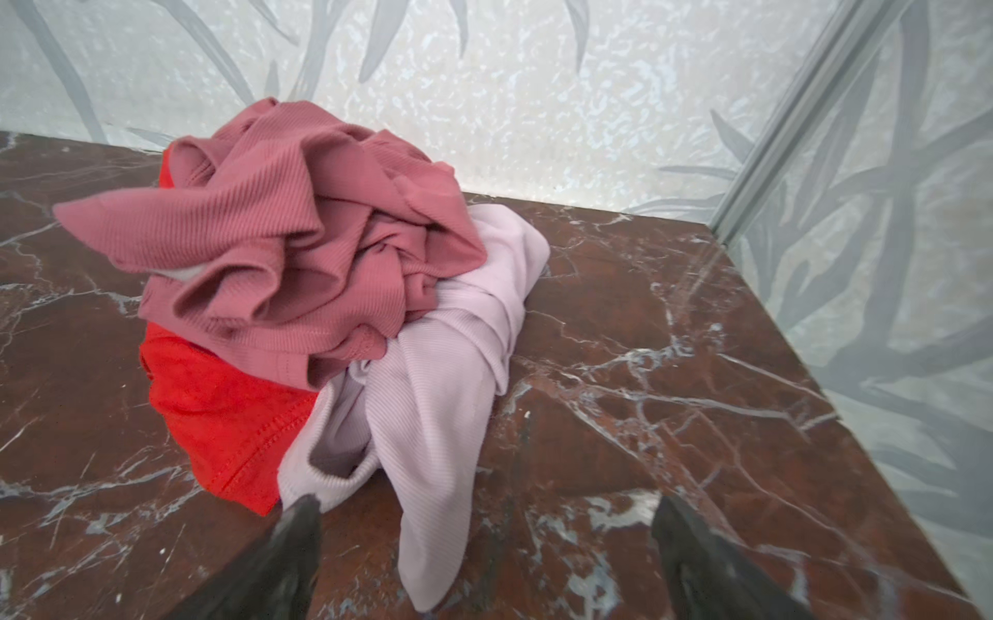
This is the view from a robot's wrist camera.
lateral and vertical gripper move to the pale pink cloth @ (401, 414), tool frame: 4 centimetres to the left, 3 centimetres down
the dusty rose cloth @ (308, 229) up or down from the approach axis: Up
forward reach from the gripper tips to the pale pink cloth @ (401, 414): 7 centimetres
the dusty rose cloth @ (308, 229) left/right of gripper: Left
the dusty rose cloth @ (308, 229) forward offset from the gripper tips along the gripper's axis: 9 centimetres
